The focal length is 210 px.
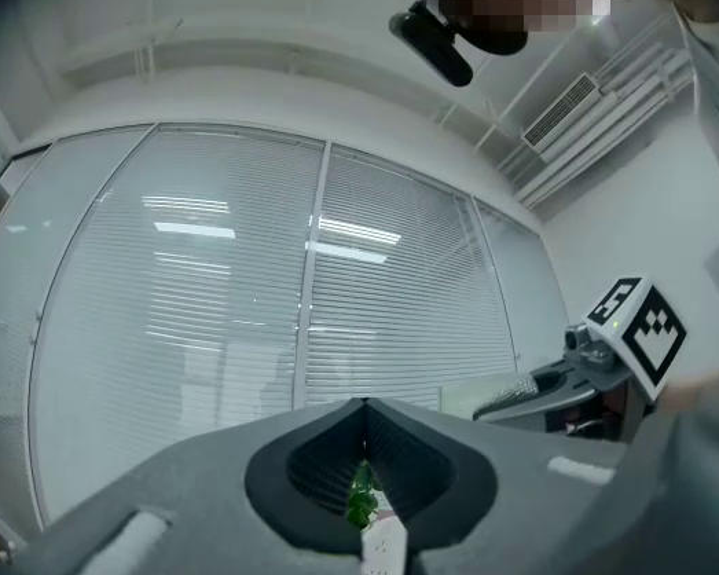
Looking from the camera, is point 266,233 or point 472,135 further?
point 472,135

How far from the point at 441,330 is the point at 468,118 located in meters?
2.461

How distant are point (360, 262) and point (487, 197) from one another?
4.853ft

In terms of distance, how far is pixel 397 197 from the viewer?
1107 mm

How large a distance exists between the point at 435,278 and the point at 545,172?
6.405ft

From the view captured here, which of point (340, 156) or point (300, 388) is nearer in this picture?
point (300, 388)

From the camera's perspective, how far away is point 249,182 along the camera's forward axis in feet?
2.711

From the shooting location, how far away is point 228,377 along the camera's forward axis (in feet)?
1.723

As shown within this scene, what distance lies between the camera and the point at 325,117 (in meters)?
1.231

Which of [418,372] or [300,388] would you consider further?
[418,372]

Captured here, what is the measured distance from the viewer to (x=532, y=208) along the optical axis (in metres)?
1.967

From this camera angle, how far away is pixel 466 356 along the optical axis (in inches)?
32.81

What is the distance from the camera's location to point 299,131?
1.054 metres

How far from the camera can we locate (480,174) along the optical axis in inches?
67.70

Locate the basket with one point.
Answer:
(384, 560)

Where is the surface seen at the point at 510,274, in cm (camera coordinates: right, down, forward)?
(103.6, -10.1, 122.5)

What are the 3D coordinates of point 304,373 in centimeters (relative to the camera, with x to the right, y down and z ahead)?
(-17.2, 26.4, 60.1)

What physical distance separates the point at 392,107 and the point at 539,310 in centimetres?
224.3
